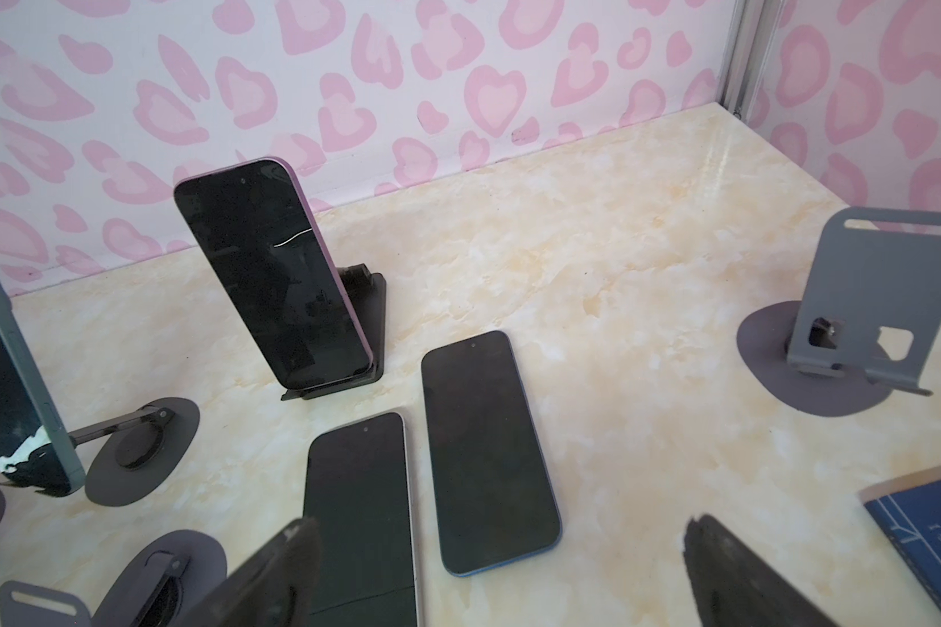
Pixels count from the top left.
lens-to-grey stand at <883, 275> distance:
19.3 cm
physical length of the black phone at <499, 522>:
14.4 cm
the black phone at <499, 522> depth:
22.2 cm
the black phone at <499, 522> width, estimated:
7.0 cm
